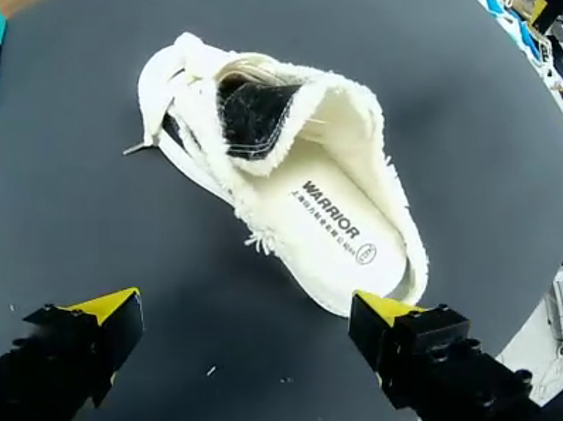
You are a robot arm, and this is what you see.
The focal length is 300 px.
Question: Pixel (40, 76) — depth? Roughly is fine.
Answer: 23 centimetres

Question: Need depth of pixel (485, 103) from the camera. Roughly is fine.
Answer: 29 centimetres

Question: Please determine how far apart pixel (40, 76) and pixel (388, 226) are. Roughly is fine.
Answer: 38 centimetres

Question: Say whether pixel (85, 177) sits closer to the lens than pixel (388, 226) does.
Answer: nope

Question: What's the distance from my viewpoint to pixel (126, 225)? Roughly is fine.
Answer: 21 centimetres

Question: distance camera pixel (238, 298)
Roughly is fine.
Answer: 20 centimetres

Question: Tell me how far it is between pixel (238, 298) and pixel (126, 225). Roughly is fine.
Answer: 10 centimetres

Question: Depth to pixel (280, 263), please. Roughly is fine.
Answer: 22 centimetres

